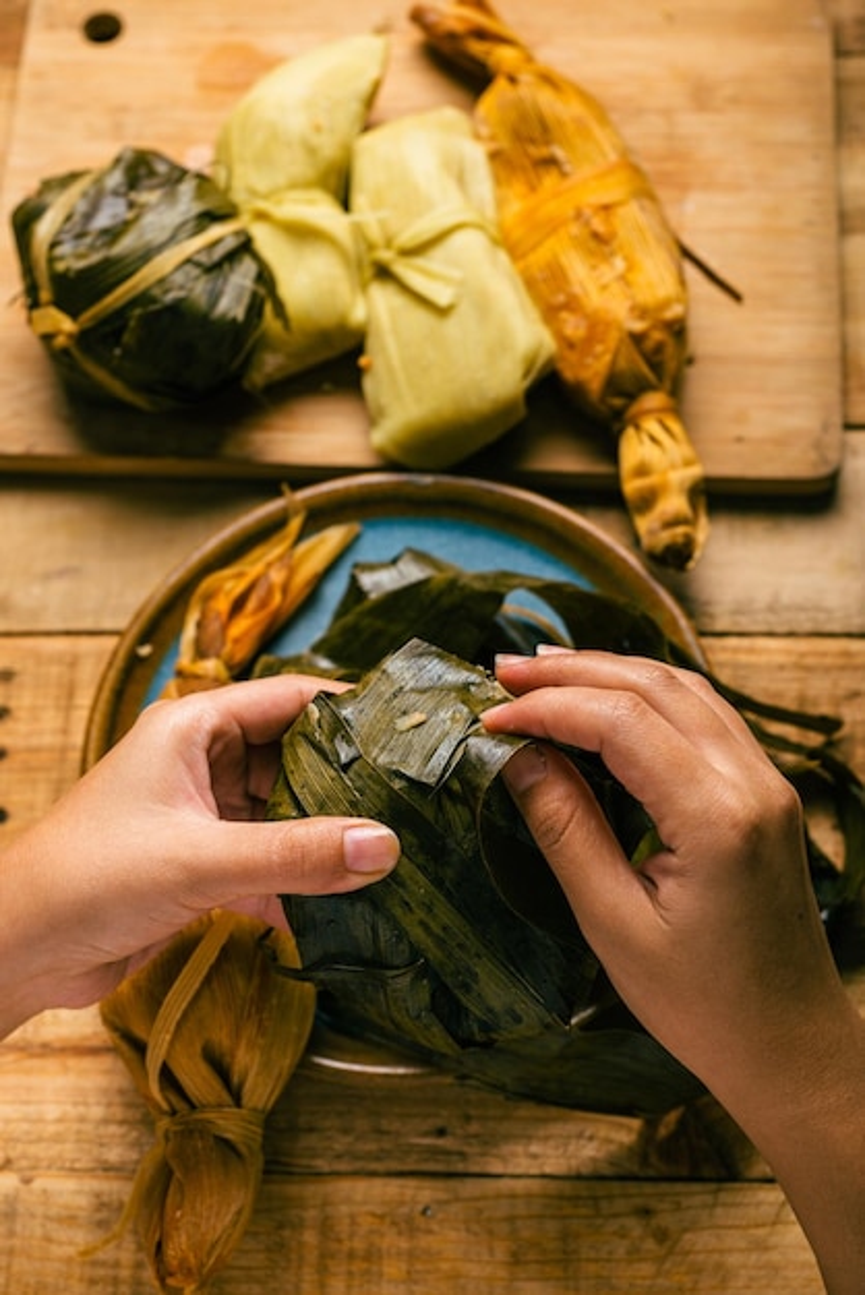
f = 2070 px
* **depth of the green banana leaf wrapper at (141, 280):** 85.5 centimeters
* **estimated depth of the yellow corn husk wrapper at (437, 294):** 86.6 centimeters
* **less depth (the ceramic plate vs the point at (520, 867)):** the point at (520, 867)
